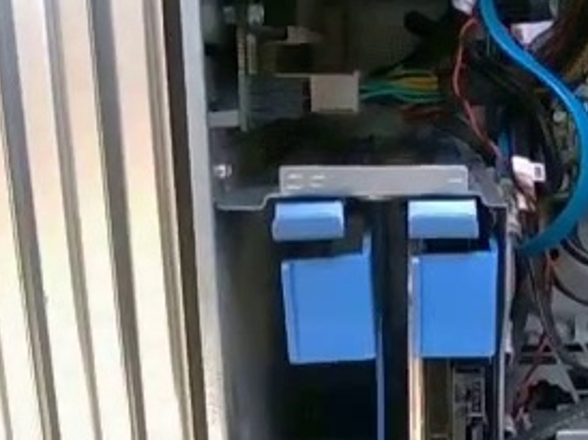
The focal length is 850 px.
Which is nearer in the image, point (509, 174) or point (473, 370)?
point (473, 370)

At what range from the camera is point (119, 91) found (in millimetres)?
366

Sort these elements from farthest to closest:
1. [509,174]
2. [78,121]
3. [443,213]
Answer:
[78,121] → [509,174] → [443,213]

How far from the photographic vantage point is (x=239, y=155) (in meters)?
0.211

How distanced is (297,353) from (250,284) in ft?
0.116

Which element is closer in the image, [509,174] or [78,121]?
[509,174]

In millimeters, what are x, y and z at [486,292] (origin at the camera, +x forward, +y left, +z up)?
(200, -46, -18)

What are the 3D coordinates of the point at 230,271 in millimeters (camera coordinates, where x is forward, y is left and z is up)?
(213, 15, -13)

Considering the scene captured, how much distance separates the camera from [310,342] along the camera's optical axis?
208 millimetres

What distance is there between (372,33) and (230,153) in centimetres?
14.3

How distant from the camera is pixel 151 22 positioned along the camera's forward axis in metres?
0.362

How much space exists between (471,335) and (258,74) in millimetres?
84

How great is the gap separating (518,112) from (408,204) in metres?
0.081

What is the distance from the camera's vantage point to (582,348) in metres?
0.335

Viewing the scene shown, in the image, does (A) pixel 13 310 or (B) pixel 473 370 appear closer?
(B) pixel 473 370

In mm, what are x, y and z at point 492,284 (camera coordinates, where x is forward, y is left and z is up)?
(200, -48, -15)

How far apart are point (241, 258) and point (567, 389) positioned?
0.464ft

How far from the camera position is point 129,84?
0.365 m

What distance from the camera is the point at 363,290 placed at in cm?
20.6

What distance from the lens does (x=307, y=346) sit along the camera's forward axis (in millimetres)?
209

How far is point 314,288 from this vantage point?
20.6cm

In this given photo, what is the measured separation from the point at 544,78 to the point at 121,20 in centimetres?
19.2

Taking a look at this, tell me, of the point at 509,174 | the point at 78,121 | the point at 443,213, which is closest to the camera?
the point at 443,213
